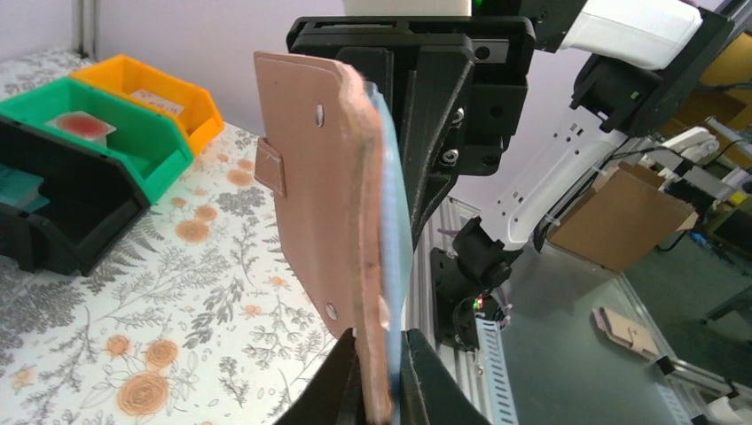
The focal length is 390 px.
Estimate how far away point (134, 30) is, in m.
0.717
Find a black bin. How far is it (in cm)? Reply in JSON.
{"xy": [58, 239], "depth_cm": 35.0}
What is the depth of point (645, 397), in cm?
64.9
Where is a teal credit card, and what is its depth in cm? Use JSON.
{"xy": [19, 183], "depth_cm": 42.4}
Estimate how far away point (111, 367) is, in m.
0.350
